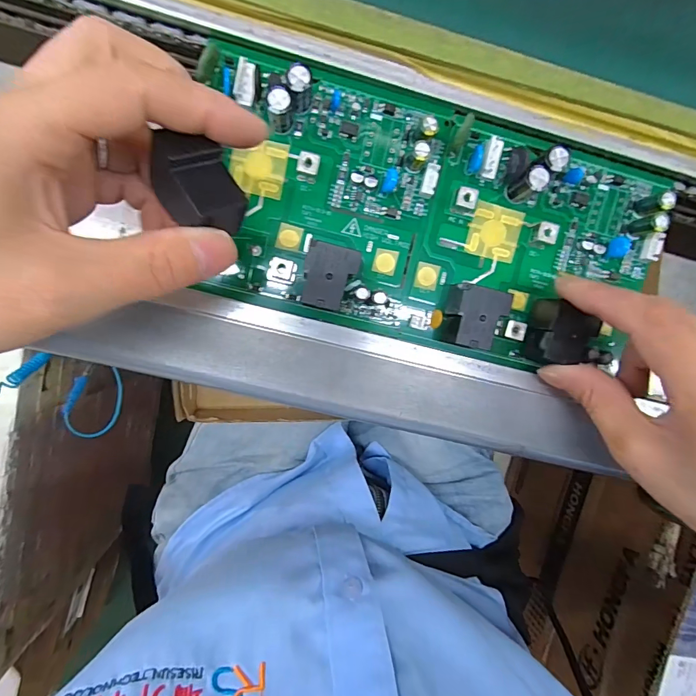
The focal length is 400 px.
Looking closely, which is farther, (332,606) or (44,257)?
(332,606)

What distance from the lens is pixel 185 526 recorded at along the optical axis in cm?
36.1

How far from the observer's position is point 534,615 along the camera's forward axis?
0.590m

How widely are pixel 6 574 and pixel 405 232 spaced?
0.604 metres

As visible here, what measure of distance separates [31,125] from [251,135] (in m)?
0.064

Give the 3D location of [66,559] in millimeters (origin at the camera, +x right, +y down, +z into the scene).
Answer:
(-435, 327, 598)

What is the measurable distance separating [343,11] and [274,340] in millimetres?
162

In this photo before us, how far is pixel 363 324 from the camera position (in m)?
0.224

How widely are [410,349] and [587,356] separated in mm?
97

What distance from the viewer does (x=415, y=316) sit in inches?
8.81

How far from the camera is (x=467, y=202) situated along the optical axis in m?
0.213

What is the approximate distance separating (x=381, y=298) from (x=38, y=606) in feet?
2.222

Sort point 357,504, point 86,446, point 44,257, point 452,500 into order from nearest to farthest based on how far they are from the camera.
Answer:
point 44,257 < point 357,504 < point 452,500 < point 86,446

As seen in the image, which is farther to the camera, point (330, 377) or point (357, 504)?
point (357, 504)

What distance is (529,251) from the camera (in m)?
0.229

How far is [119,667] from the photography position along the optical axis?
0.161 m

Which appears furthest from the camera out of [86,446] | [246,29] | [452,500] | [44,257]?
[86,446]

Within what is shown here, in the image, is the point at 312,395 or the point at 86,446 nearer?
the point at 312,395

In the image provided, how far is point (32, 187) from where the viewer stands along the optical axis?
10.9cm

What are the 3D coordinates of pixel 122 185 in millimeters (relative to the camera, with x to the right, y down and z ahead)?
(-90, -65, 157)

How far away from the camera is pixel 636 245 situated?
235 millimetres

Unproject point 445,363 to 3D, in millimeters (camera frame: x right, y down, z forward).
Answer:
(53, 9, 222)

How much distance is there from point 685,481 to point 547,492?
0.546 metres
